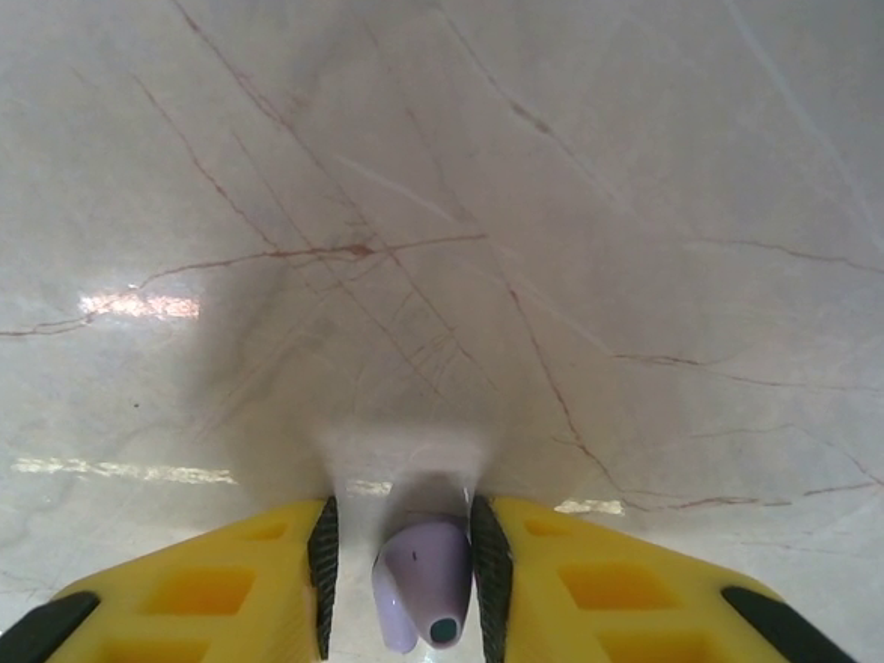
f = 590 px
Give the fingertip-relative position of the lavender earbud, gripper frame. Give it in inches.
Right: 0.1 in, down: 0.1 in, back: 0.4 in
